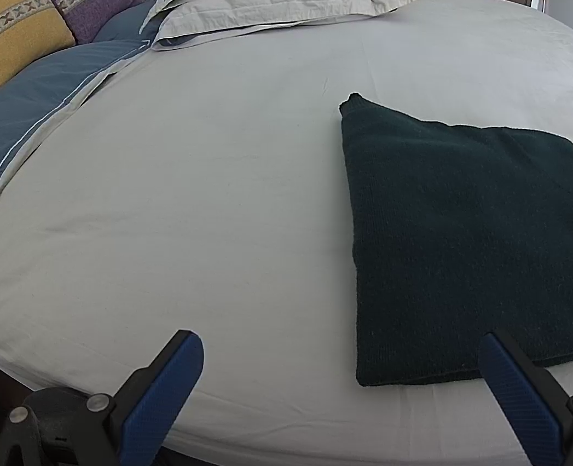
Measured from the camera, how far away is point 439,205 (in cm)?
23.3

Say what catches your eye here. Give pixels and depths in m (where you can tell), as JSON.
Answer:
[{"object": "blue pillow", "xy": [21, 138]}, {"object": "dark green knitted garment", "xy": [480, 237], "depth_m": 0.211}, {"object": "yellow cushion", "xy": [5, 23]}]

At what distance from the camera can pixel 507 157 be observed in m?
0.26

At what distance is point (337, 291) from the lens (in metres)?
0.24

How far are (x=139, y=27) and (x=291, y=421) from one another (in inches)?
42.46

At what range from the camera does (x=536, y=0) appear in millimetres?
1547

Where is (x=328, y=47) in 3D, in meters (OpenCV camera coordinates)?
(0.070, -0.357, 0.578)

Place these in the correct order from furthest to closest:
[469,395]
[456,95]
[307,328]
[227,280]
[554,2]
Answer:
[554,2], [456,95], [227,280], [307,328], [469,395]

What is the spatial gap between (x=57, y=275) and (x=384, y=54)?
1.986 ft

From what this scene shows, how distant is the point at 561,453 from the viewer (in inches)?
1.75

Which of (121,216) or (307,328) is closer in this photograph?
(307,328)

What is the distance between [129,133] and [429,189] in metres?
0.43

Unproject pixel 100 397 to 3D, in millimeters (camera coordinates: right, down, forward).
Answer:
(-52, 44, 74)

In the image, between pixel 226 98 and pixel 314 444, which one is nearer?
pixel 314 444

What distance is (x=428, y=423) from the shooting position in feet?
0.56

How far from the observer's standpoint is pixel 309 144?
0.37 meters

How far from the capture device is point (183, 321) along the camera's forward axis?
0.25 meters

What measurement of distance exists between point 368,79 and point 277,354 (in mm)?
425
